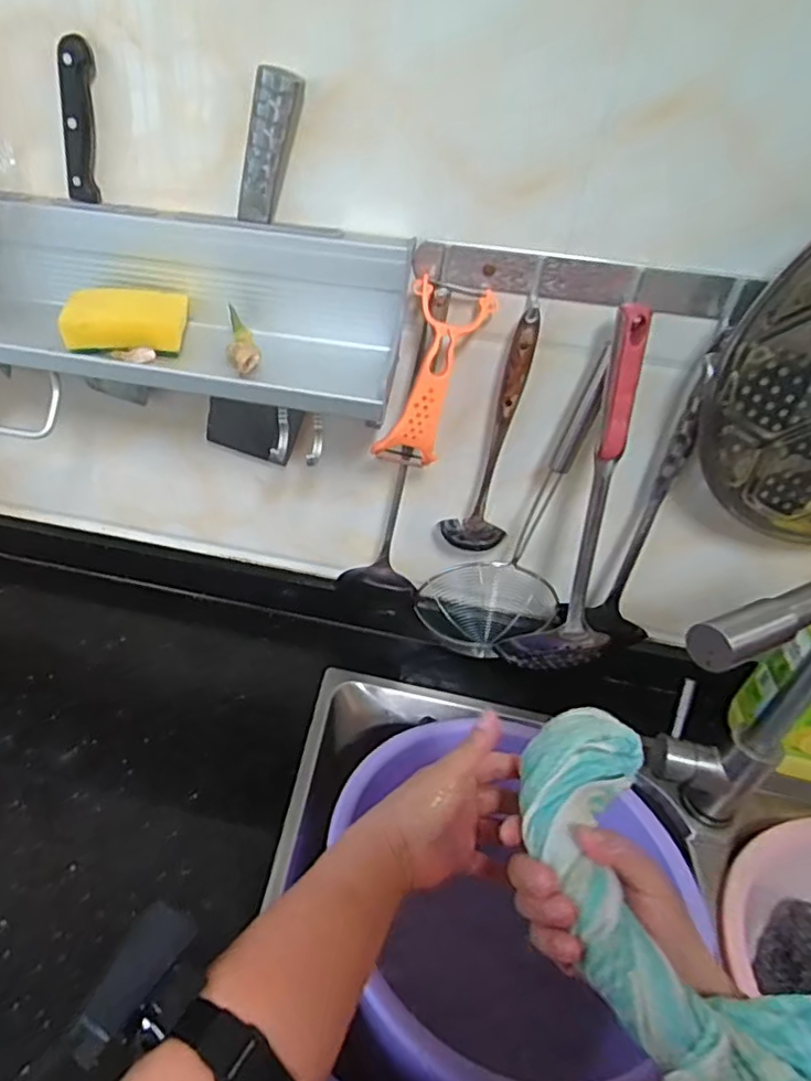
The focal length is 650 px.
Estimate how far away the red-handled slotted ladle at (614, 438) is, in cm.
57.1
